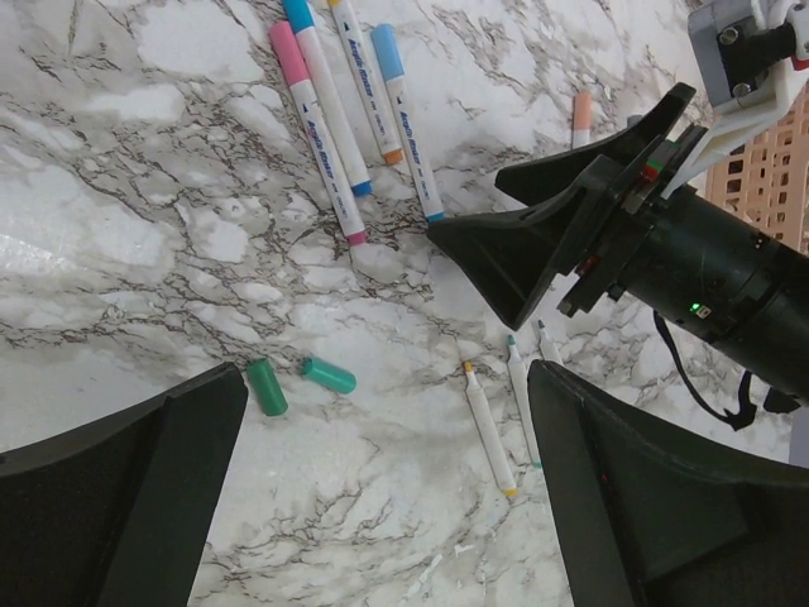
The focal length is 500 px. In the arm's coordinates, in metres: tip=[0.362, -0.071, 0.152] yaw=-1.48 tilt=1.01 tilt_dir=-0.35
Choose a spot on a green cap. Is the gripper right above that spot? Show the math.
Green cap: at (262, 378)
Going straight down, the gripper lands at: (246, 344)
Error right in the image ≈ 0.005 m
Error up in the image ≈ -0.018 m
Image right, in the arm's axes = (cos(yaw), sin(yaw)) = (cos(-1.48), sin(-1.48)) = (0.091, -0.996)
Image up, in the arm's axes = (-sin(yaw), cos(yaw)) = (0.996, 0.091)
Move = error right × image right + error up × image up = 0.005 × (0.091, -0.996) + (-0.018) × (0.996, 0.091) = (-0.017, -0.007) m
Target = tip + move = (0.362, -0.071) + (-0.017, -0.007) = (0.345, -0.078) m
Length of the move = √((-0.017)² + (-0.007)²) = 0.018 m
Lined up (within 0.02 m)? 0.018 < 0.02, so yes
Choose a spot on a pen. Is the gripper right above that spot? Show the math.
Pen: at (282, 37)
Going straight down, the gripper lands at: (246, 344)
Error right in the image ≈ 0.015 m
Error up in the image ≈ 0.162 m
Image right, in the arm's axes = (cos(yaw), sin(yaw)) = (cos(-1.48), sin(-1.48)) = (0.091, -0.996)
Image up, in the arm's axes = (-sin(yaw), cos(yaw)) = (0.996, 0.091)
Move = error right × image right + error up × image up = 0.015 × (0.091, -0.996) + 0.162 × (0.996, 0.091) = (0.163, 0.000) m
Target = tip + move = (0.362, -0.071) + (0.163, 0.000) = (0.525, -0.071) m
Length of the move = √(0.163² + 0.000²) = 0.163 m
Lined up (within 0.02 m)? 0.163 ≥ 0.02, so no
